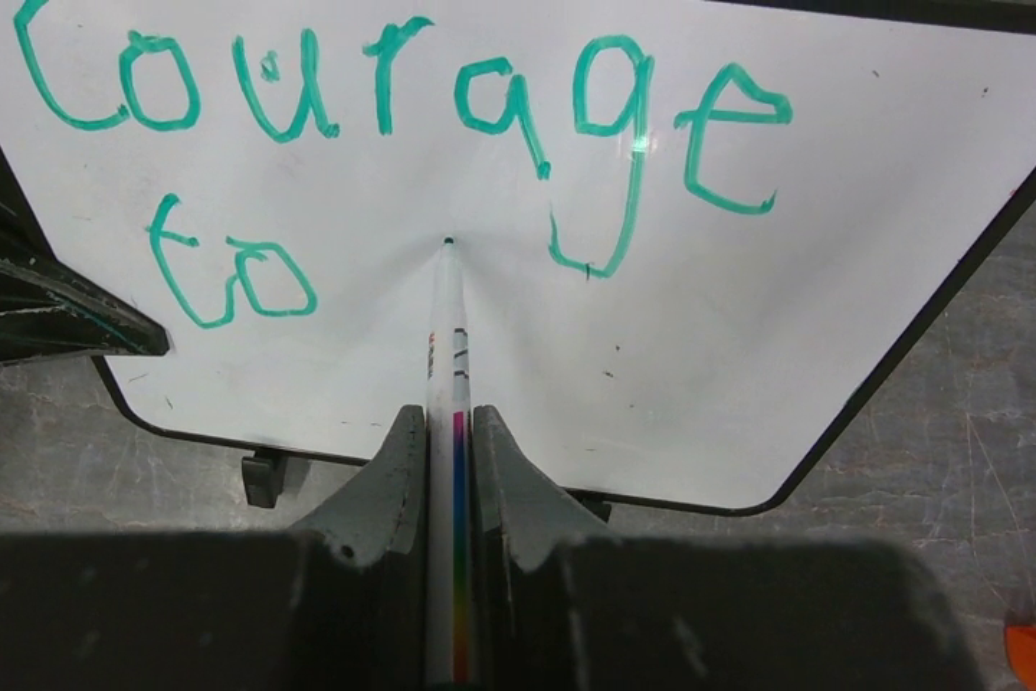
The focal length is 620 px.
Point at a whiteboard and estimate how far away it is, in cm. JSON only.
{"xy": [770, 159], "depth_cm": 16.3}
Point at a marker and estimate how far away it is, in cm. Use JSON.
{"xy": [448, 411], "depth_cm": 13.7}
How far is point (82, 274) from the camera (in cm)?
22.3
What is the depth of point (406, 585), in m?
0.075
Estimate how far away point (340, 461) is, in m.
0.288
